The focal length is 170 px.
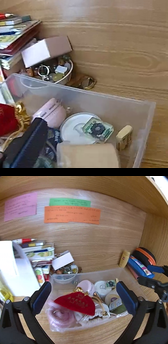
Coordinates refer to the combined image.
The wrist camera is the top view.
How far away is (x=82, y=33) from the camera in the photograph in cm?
32.4

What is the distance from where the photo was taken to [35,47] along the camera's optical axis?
301 millimetres

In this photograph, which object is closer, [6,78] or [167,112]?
[167,112]

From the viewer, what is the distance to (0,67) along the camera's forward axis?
30.8 cm

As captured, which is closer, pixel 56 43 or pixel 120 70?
pixel 56 43

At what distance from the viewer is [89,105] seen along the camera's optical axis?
25.6cm

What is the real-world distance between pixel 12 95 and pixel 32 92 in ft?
0.16

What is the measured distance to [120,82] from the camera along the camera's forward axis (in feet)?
1.17

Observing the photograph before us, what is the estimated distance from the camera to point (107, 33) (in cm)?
30.4

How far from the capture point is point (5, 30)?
1.011 feet

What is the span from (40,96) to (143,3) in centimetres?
24.2

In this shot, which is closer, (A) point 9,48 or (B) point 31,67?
(A) point 9,48

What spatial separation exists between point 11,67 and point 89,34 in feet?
0.53

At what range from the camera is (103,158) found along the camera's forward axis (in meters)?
0.18

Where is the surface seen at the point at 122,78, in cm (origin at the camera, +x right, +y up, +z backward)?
(7.8, 1.2, -34.8)

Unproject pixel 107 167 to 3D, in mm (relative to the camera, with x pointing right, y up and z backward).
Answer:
(23, -91, -172)

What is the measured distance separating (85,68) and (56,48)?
8.5cm
